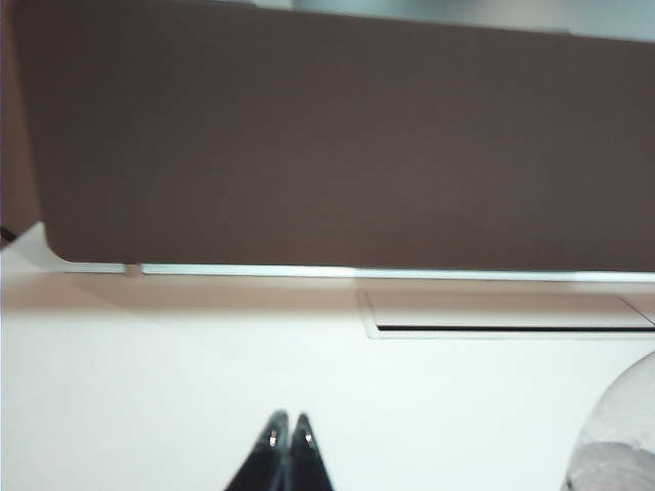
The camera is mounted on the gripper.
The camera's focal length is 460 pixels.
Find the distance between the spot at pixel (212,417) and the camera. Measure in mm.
410 mm.
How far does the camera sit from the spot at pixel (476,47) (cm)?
53.8 cm.
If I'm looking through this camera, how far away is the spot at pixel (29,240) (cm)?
72.5 cm.
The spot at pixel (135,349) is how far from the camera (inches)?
19.4 in.
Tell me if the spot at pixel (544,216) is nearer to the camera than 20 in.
No.
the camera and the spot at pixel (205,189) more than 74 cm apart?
No.
